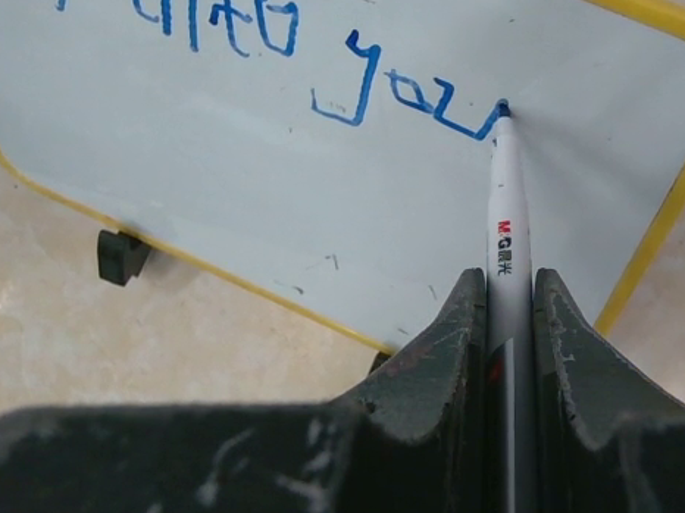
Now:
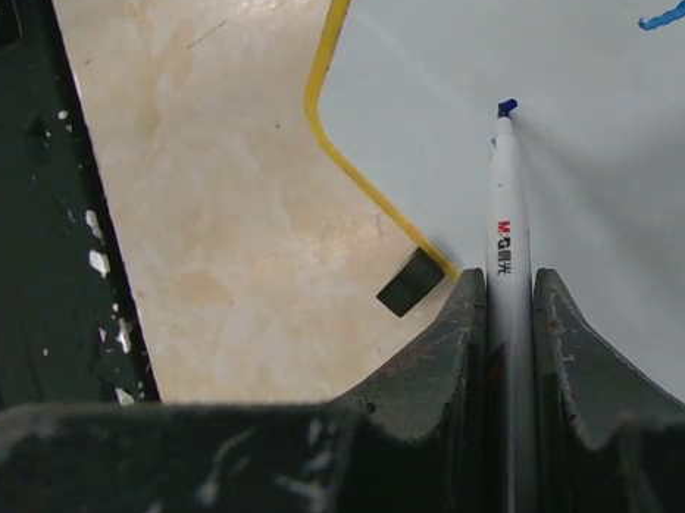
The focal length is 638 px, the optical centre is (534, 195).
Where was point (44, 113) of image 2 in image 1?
out of view
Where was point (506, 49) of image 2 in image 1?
[32, 59]
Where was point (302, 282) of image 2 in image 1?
[67, 293]
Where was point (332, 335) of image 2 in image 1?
[101, 324]
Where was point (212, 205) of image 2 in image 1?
out of view
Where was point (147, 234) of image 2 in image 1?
out of view
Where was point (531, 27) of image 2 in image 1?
[28, 38]
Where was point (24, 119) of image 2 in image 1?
out of view
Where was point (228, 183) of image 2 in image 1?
out of view
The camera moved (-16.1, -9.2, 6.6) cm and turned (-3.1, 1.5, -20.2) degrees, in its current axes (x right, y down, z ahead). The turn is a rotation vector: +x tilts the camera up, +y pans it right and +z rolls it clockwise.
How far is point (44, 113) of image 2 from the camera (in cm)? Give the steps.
Match in image 1: out of view, so can't triangulate
Depth by eye ≈ 26.3 cm
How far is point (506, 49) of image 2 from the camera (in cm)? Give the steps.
Match in image 1: (32, 59)
Lens distortion: too large to triangulate
Depth by eye ≈ 16.8 cm
